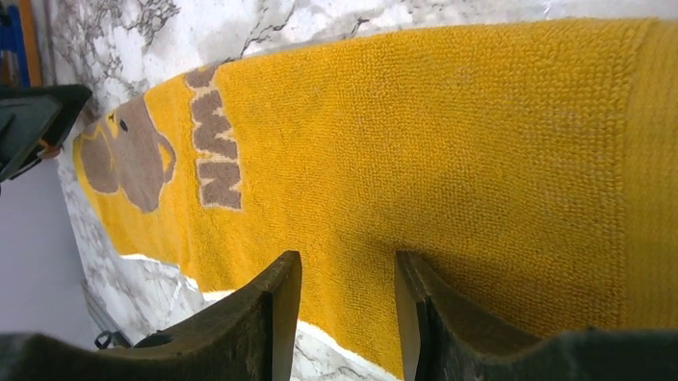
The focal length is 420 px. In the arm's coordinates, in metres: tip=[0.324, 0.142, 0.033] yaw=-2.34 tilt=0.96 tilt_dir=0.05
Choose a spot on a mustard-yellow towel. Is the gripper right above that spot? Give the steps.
Mustard-yellow towel: at (510, 148)
Going straight down, the gripper lands at: (369, 250)
Error right in the picture ≈ 0.053 m
Error up in the picture ≈ 0.044 m
Picture right, in the arm's axes = (cos(yaw), sin(yaw)) = (cos(-2.34), sin(-2.34)) = (-0.696, -0.718)
Picture up, in the arm's axes = (-sin(yaw), cos(yaw)) = (0.718, -0.696)
Move = error right * picture right + error up * picture up = 0.053 * (-0.696, -0.718) + 0.044 * (0.718, -0.696) = (-0.005, -0.069) m
Target = tip + move = (0.324, 0.142) + (-0.005, -0.069) = (0.319, 0.073) m
Distance to move = sqrt((-0.005)^2 + (-0.069)^2) = 0.069 m
Lined up (within 0.02 m)? 0.069 >= 0.02, so no
